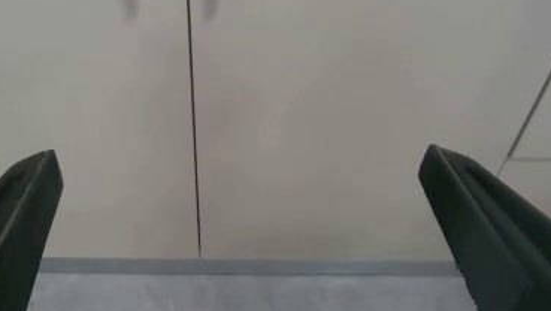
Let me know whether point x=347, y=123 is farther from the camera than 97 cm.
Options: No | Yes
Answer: No
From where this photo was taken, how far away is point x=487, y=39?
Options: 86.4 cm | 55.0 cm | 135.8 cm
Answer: 55.0 cm
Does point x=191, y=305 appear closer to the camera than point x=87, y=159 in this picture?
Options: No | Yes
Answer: No
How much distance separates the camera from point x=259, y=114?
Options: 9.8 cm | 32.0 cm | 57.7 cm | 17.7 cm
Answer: 57.7 cm
